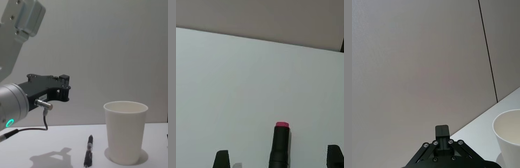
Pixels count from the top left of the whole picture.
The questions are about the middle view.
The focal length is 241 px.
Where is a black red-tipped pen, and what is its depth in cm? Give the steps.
Pixel: (279, 148)
Endpoints: (268, 163), (289, 165)
Span in the image = √((289 − 268)² + (165 − 163)²) = 21 px
Real span ≈ 1.7 cm
Depth = focal length × real span / span in the image = 241 × 1.7 / 21 = 19.5 cm
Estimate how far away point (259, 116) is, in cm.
24.2
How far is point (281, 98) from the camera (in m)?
0.254
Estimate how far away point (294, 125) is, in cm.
23.5
